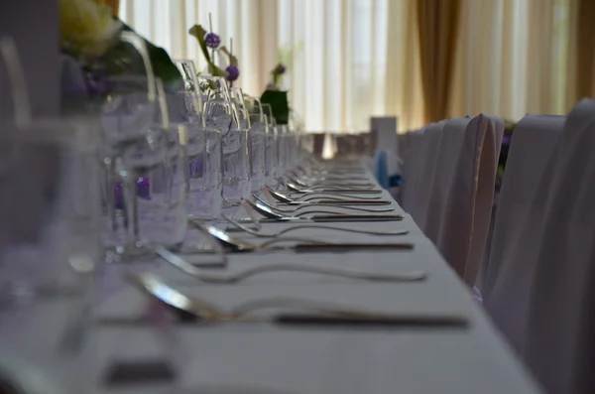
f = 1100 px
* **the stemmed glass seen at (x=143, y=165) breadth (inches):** 3
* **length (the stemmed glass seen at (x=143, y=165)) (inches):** 7
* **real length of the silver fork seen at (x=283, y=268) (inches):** 8
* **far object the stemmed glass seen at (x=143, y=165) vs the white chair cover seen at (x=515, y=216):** white chair cover
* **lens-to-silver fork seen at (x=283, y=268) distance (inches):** 35
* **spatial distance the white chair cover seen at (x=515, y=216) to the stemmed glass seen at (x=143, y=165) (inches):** 20
